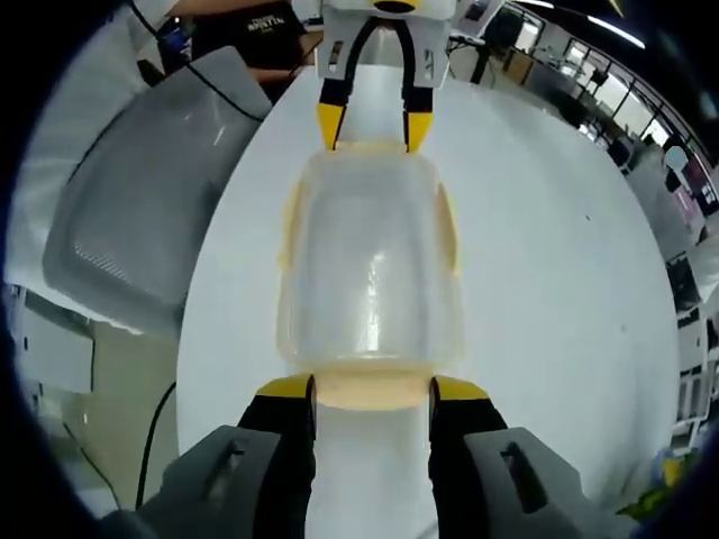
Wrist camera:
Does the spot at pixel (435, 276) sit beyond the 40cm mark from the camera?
No.
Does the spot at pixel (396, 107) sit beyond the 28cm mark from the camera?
Yes.
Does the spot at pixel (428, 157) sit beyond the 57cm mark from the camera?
No.
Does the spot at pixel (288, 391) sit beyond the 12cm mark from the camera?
No.
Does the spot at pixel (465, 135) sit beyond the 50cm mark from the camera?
No.
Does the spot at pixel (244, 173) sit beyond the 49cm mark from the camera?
No.
